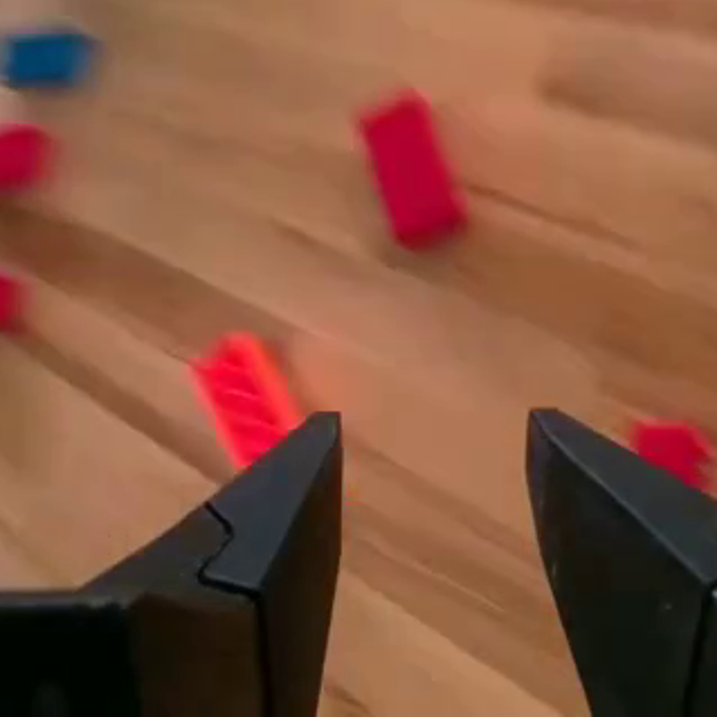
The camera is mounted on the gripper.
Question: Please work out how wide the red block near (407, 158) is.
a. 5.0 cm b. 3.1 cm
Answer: b.

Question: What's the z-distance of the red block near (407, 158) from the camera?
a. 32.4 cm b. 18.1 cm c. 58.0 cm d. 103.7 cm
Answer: a.

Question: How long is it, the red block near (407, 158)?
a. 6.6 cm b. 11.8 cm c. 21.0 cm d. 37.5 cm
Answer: a.

